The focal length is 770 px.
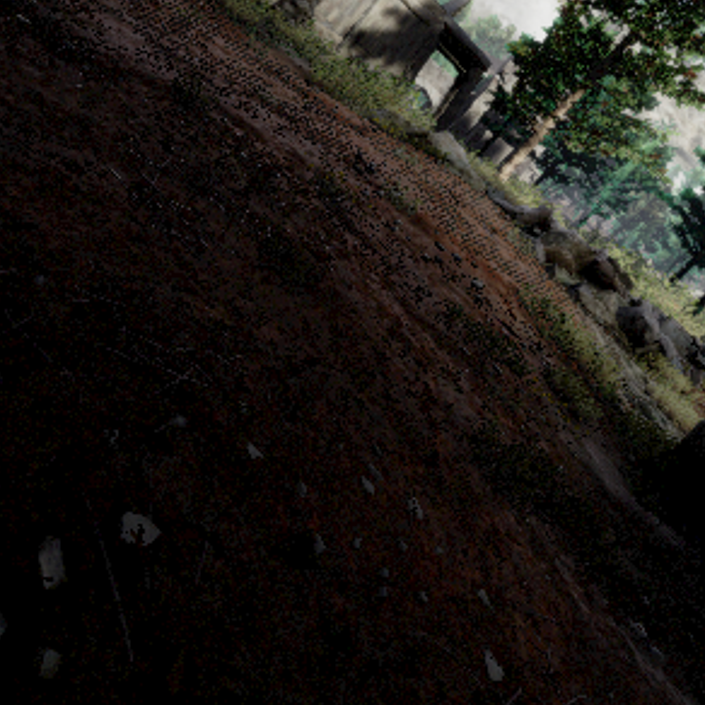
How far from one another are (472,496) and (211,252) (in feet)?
5.77

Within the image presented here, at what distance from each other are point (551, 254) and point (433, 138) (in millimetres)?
2589

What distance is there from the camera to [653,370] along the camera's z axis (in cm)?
1173

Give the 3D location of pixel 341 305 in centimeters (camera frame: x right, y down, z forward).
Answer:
(-8, -29, 464)

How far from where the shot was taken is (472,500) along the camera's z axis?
4036 millimetres

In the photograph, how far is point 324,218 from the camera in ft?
18.5

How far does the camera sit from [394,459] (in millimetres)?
3660

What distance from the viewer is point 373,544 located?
3134 mm

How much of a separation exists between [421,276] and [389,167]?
3.24 metres

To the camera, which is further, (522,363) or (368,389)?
(522,363)

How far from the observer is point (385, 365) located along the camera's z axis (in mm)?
4450

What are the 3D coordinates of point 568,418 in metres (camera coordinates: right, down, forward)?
(1.55, 0.43, 6.15)

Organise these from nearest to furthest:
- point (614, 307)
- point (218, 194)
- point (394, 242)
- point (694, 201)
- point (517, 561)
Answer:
1. point (517, 561)
2. point (218, 194)
3. point (394, 242)
4. point (614, 307)
5. point (694, 201)

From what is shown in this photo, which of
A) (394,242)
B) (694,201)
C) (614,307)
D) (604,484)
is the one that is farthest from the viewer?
(694,201)

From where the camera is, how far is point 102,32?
5952 millimetres

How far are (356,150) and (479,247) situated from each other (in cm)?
176

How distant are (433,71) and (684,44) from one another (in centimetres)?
3824

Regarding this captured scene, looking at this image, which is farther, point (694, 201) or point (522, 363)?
point (694, 201)

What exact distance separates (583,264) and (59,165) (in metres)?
10.3

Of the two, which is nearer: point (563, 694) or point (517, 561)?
point (563, 694)

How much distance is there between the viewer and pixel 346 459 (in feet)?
11.2

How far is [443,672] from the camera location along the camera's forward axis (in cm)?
301

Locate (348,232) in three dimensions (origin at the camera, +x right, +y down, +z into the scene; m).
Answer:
(-0.03, -0.91, 5.82)
